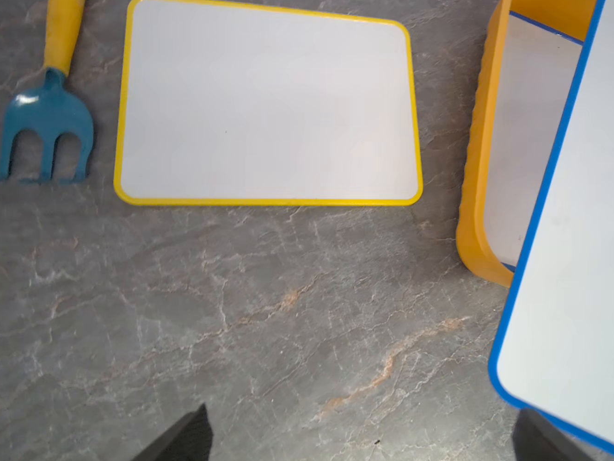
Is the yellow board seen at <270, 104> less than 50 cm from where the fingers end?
Yes
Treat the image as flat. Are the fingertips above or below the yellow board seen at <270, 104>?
In the image, the fingertips are below the yellow board seen at <270, 104>.
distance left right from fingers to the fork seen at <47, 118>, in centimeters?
Roughly 27.7 cm to the left for the fork seen at <47, 118>.
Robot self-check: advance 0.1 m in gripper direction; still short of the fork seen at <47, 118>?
Yes
